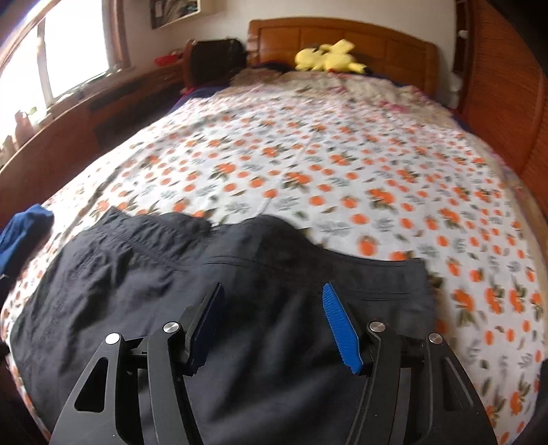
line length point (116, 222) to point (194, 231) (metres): 0.152
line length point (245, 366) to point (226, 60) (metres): 1.593
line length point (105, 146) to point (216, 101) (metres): 0.755
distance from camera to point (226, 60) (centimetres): 104.5
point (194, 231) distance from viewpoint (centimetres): 24.1
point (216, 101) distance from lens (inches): 30.8
